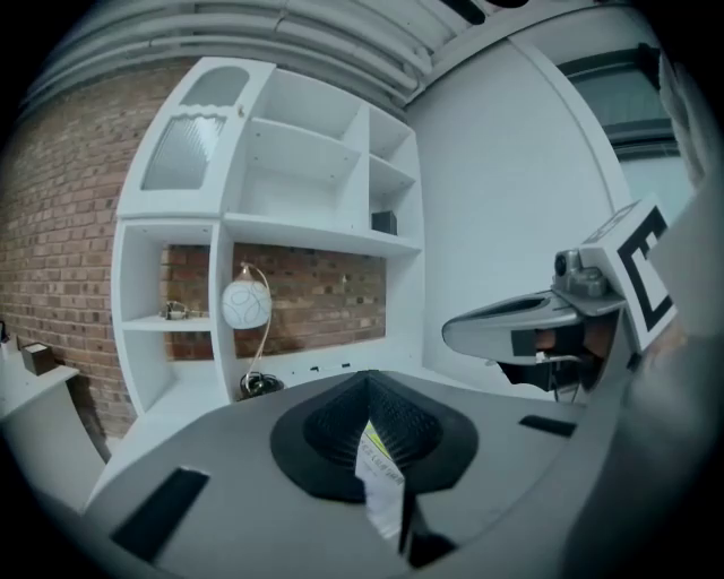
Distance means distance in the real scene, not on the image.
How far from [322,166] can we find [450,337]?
73.1cm

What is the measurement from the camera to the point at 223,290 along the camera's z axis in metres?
0.381

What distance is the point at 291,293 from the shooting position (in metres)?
0.696

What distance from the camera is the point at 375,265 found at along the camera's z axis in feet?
3.011

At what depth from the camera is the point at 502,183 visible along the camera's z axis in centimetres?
63.6

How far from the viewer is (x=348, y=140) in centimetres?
61.2

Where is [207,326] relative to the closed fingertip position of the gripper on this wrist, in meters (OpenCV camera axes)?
(-0.367, 0.035, 0.198)

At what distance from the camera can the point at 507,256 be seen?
66.2 centimetres

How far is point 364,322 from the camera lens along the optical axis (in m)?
0.889

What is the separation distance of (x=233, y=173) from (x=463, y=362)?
1.221 m

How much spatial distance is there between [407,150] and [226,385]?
1.150m

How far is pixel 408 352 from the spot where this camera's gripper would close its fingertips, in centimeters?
70.5

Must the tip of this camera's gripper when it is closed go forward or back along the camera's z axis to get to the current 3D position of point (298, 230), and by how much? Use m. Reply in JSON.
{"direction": "forward", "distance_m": 0.339}

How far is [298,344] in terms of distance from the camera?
2.326 ft

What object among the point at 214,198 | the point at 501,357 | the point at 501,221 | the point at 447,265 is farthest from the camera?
the point at 447,265

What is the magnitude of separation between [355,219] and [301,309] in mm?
437

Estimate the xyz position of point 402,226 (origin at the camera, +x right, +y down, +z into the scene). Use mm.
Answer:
(174, -282, 753)

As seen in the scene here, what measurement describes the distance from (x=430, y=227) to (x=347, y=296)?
2.250ft

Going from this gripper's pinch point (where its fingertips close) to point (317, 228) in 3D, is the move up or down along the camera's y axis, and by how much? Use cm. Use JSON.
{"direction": "up", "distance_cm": 21.5}

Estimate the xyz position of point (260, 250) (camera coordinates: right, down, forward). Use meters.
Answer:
(-0.417, -0.151, 0.622)

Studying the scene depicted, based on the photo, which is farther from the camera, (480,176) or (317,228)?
(480,176)

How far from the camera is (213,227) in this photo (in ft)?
1.015

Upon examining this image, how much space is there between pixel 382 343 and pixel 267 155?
0.955 m

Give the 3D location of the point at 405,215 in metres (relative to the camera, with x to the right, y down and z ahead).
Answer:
(0.188, -0.330, 0.734)

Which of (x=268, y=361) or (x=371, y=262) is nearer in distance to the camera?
(x=268, y=361)

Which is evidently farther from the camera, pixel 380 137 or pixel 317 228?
pixel 380 137

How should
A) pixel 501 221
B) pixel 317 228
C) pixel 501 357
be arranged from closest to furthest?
pixel 501 357
pixel 317 228
pixel 501 221
